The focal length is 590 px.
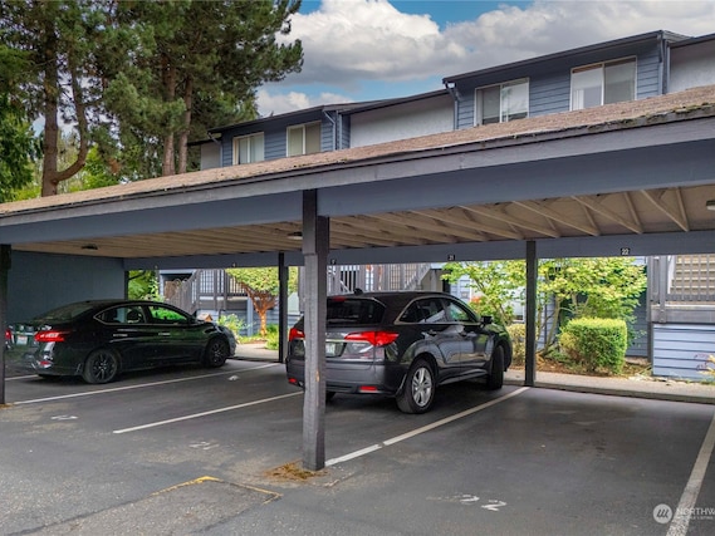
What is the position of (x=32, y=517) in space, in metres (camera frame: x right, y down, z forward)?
(-2.26, 1.73, 4.02)

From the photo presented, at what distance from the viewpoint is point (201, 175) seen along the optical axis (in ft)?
24.7

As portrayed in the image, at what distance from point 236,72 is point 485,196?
1916 centimetres

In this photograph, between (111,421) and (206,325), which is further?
(206,325)

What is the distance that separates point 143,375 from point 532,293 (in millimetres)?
7087

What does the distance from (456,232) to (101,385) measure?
6.22 metres

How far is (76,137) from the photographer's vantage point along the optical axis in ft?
71.8

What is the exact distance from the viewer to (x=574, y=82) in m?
14.2

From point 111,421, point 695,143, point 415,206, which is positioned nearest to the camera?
point 695,143

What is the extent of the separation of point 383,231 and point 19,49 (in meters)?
14.0

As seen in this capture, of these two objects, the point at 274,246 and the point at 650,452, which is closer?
the point at 650,452

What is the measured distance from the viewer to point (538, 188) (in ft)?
13.4

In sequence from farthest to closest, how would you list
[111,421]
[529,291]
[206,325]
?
1. [206,325]
2. [529,291]
3. [111,421]

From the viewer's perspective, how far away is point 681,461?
556cm

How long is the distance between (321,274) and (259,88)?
1978cm

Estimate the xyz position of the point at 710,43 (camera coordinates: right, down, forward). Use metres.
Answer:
(7.81, -4.98, 13.17)

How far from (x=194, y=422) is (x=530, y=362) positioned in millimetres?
5685

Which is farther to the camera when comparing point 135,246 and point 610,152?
point 135,246

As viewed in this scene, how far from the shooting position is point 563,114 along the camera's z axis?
17.9ft

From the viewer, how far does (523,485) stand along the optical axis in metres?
4.81

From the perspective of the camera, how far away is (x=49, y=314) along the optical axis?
32.4ft

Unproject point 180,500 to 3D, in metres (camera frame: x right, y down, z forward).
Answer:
(-1.33, 1.74, 4.37)

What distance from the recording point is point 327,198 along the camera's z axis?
507 centimetres
